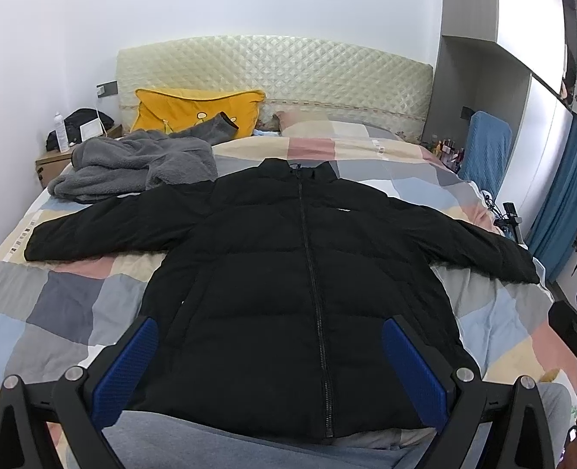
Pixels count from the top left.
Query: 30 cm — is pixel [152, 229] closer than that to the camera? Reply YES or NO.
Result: NO.
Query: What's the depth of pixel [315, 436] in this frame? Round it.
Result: 22 cm.
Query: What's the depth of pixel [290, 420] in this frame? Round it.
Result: 23 cm.
